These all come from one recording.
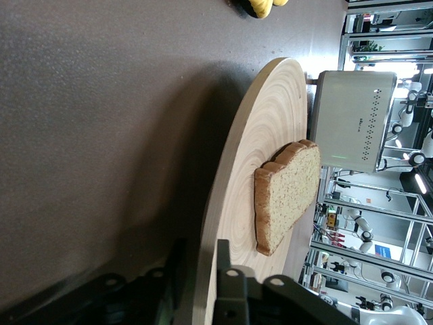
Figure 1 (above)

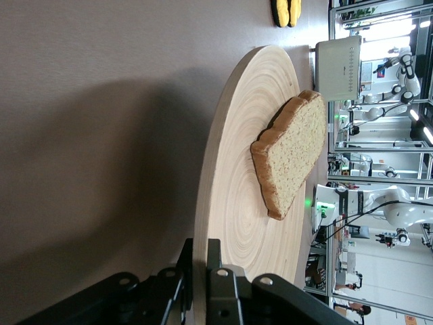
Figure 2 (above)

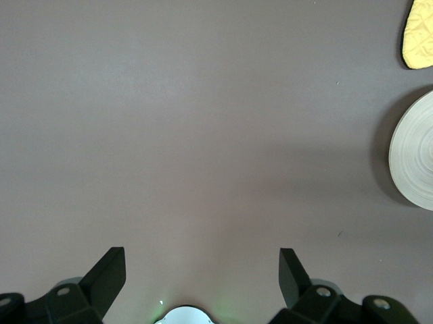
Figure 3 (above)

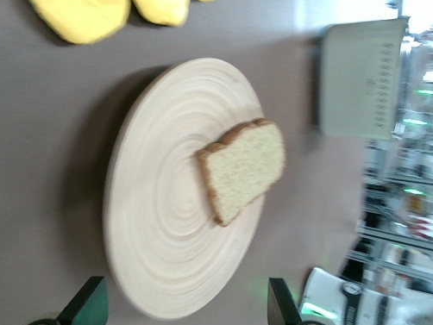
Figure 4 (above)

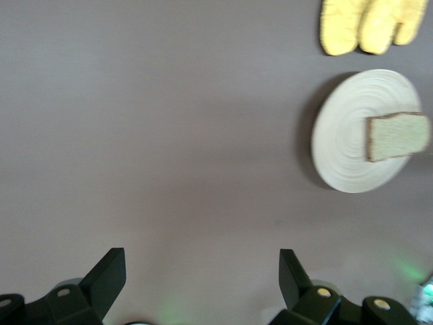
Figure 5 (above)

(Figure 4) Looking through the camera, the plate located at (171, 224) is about 15.2 inches away.
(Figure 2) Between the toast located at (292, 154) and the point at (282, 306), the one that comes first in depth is the point at (282, 306).
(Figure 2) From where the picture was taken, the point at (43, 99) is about 5.9 inches away.
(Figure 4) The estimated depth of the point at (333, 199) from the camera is 41.8 inches.
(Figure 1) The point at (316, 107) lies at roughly 26.2 inches from the camera.
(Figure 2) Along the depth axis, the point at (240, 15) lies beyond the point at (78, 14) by 9.1 inches.
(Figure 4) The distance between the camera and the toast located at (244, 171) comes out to 18.0 inches.
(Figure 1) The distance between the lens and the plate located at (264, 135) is 10.7 inches.
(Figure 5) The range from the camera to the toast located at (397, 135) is 25.3 inches.
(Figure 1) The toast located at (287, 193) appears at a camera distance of 12.6 inches.
